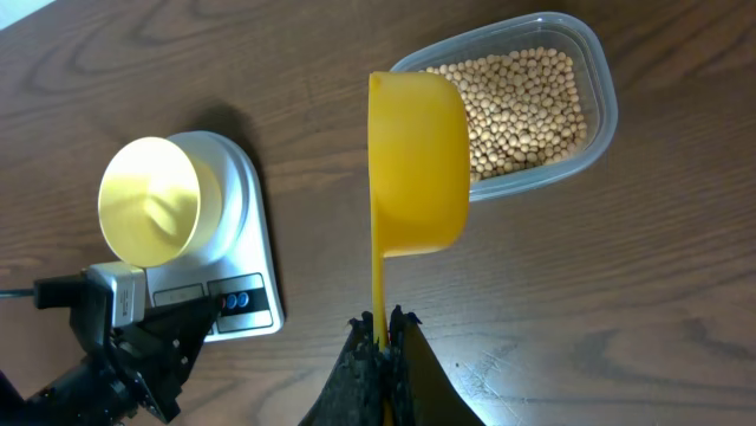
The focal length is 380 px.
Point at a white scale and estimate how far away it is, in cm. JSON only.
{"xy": [227, 270], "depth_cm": 38.8}
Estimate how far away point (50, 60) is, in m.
0.513
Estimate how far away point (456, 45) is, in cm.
28.3
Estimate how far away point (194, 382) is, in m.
0.420
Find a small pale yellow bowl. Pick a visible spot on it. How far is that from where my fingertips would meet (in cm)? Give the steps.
Where the fingertips would meet: at (373, 351), depth: about 9.5 cm
Small pale yellow bowl: at (158, 201), depth: about 39.5 cm
Ahead = object depth - fingertip depth = 39.5 - 9.5 = 30.0 cm
Right of the fingertips: about -22.3 cm
Down from the fingertips: about -4.4 cm
Distance = sqrt(ahead^2 + right^2 + down^2) = sqrt(30.0^2 + (-22.3)^2 + (-4.4)^2) = 37.6 cm
